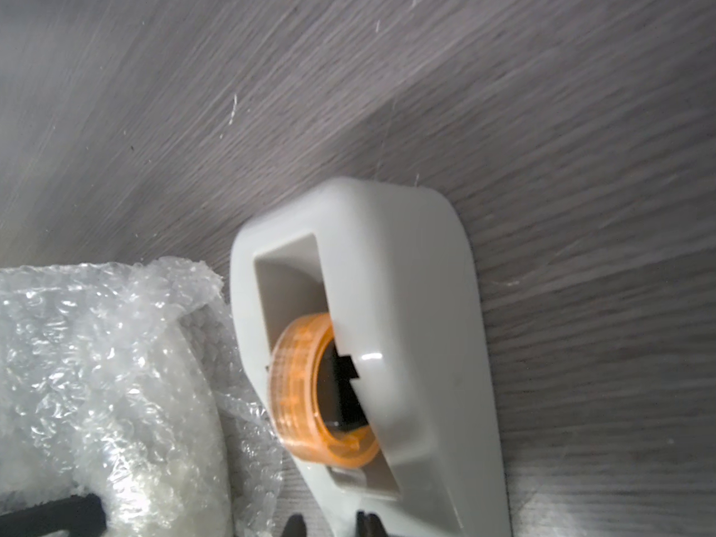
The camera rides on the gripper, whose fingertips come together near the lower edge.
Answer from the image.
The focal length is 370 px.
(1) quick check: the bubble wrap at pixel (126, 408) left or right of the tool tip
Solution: The lateral correction needed for the bubble wrap at pixel (126, 408) is to the left.
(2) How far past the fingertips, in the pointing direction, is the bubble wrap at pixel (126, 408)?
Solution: Projected onto the approach axis, the distance from the fingertips to the bubble wrap at pixel (126, 408) comes to 5.9 centimetres.
